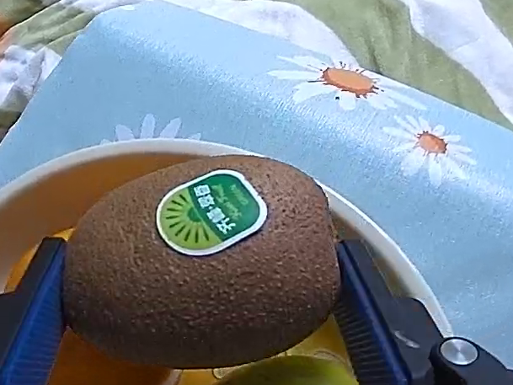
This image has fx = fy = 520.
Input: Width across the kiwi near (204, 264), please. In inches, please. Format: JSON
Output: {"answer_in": 2.2}
